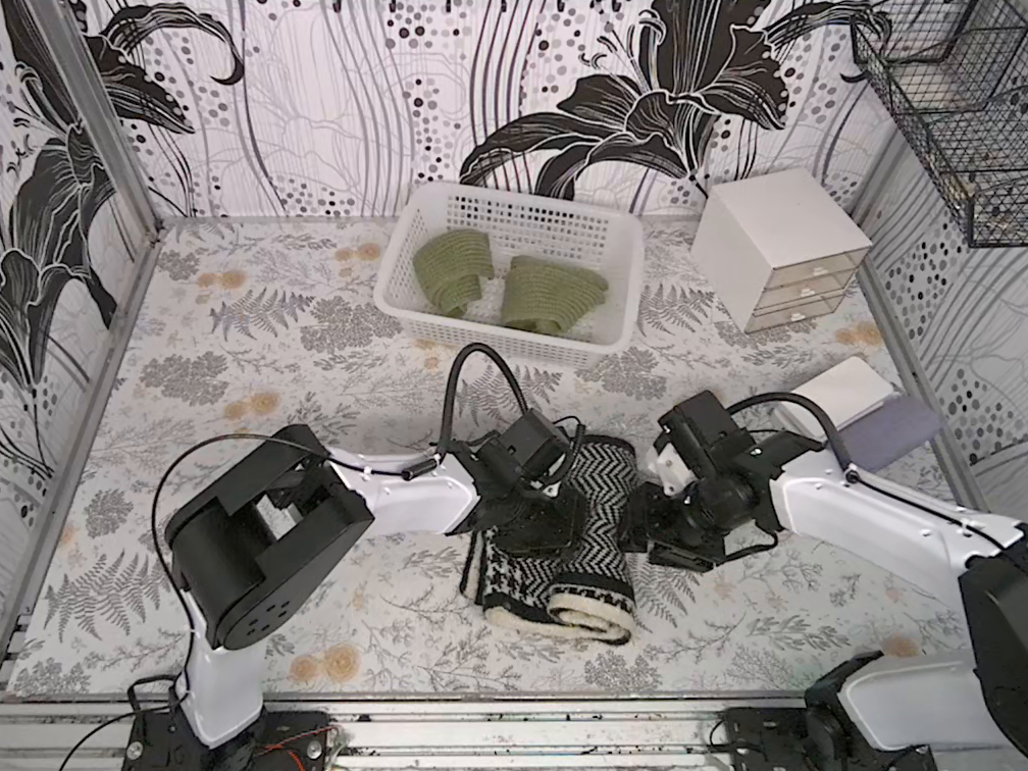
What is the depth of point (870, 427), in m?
0.963
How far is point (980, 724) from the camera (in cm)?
50.4
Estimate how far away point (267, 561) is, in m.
0.484
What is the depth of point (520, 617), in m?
0.807
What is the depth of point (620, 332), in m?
0.967
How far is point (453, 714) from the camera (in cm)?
78.4
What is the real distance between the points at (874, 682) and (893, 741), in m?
0.043
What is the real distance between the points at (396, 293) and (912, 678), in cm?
71.5
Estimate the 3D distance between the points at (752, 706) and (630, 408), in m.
0.365
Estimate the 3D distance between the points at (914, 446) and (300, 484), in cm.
81.3
